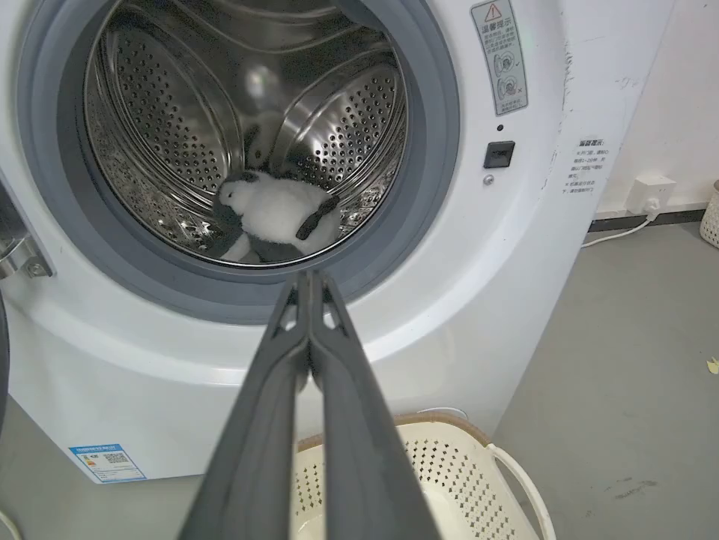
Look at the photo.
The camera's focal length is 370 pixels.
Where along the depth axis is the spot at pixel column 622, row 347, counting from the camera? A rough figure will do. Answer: Roughly 782 mm from the viewpoint.
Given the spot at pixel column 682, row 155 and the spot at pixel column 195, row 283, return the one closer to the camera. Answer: The spot at pixel column 195, row 283, by the look of it.
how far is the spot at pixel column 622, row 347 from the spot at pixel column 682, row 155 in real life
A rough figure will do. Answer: My estimate is 598 mm.
